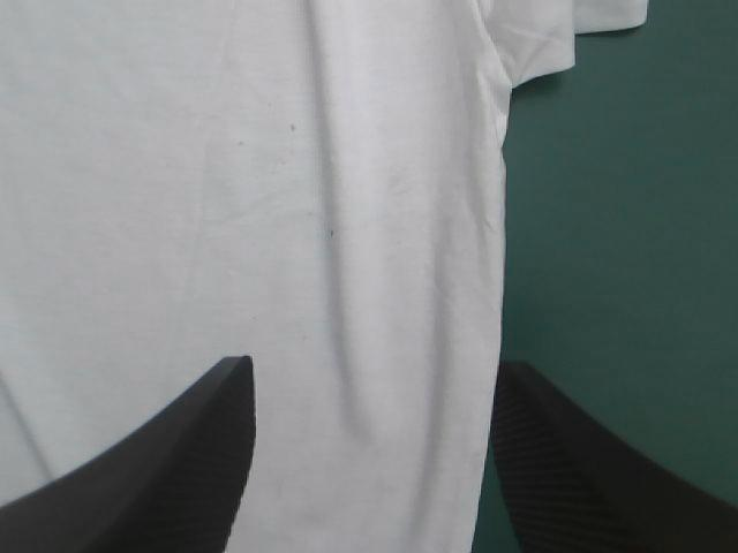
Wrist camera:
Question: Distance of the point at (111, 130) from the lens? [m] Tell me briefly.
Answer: Depth: 0.276 m.

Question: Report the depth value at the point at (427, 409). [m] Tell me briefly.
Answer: 0.255 m.

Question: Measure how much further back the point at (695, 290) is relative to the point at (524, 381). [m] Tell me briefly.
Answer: Just about 0.130 m.

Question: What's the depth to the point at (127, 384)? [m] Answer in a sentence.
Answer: It's about 0.276 m away.

